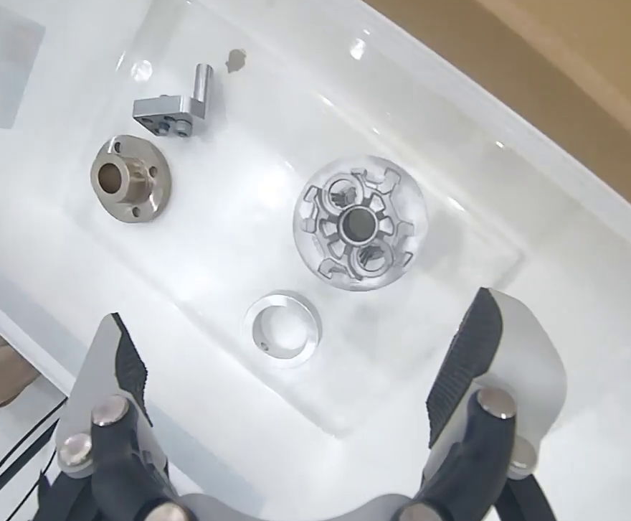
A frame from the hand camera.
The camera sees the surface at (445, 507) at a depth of 2.4in.
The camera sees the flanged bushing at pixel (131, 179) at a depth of 8.5in.
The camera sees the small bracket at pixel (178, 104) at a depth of 7.7in.
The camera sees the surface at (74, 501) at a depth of 2.8in.
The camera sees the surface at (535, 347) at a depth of 3.2in.
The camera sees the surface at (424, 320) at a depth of 8.3in.
